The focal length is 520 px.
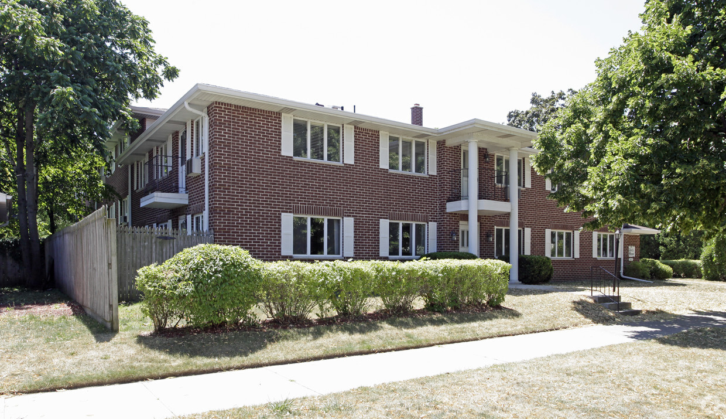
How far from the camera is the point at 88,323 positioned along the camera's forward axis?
29.5 feet

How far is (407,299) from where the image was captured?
10688 millimetres

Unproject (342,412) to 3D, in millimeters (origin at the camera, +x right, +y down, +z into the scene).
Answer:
(-197, 1926, 4949)

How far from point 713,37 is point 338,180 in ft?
32.3

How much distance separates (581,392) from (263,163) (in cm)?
1068

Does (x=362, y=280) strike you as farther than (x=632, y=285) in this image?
No

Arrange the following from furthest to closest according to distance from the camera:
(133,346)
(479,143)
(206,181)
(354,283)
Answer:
(479,143), (206,181), (354,283), (133,346)

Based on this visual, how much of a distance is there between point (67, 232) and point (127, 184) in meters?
10.1

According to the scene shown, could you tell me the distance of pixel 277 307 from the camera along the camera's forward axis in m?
9.12

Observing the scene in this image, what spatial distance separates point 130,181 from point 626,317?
63.3 feet

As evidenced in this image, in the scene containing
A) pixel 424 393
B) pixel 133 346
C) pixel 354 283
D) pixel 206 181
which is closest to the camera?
pixel 424 393

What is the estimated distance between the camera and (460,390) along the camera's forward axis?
580cm

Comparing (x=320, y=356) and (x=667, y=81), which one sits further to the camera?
(x=667, y=81)

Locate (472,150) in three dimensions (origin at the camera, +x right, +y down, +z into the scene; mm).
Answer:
(3690, -1988, 17547)

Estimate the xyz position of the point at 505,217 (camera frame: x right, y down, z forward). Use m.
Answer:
(5.57, 0.32, 20.38)

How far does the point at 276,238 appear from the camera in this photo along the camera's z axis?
14523 millimetres

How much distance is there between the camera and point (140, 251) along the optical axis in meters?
12.6

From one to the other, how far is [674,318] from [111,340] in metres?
12.3

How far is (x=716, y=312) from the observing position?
1375 cm

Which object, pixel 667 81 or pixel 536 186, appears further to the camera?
pixel 536 186

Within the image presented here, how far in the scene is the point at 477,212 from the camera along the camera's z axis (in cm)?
1842

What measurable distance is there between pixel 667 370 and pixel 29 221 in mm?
18315

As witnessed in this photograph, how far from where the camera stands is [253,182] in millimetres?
14320
